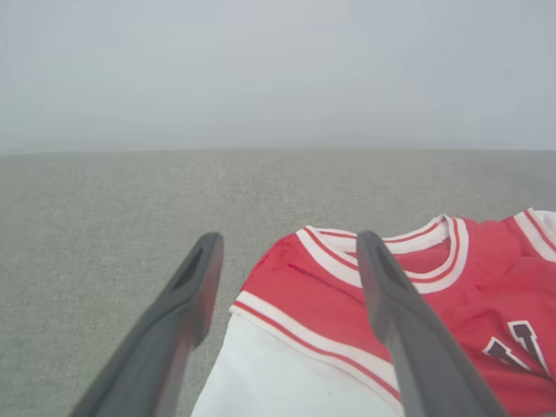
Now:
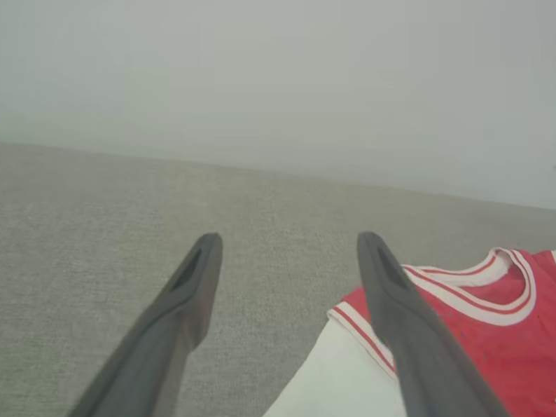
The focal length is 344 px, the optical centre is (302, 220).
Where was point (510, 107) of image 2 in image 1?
[519, 49]
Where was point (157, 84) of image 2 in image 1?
[157, 76]
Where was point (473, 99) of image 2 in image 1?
[478, 45]
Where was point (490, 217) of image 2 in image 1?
[501, 168]
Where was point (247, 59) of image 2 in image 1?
[240, 38]
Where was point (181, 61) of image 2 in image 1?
[176, 49]
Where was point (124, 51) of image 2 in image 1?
[120, 48]
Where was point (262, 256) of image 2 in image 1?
[272, 233]
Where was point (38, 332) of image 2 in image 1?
[80, 322]
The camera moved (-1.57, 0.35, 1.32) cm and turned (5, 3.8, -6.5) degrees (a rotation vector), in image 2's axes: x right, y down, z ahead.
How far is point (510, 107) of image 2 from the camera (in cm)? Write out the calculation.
Same point in image 1: (519, 49)
Lens distortion: too large to triangulate
Depth ~ 64.2 cm
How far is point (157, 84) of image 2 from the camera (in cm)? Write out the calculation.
Same point in image 1: (157, 76)
Lens distortion: small
Without the rotation = (157, 76) rotated by (-5, -3.8, 6.5) degrees = (151, 90)
Parallax in x = 151 - 157 = -6 px, too small to triangulate
Depth ~ 51.9 cm
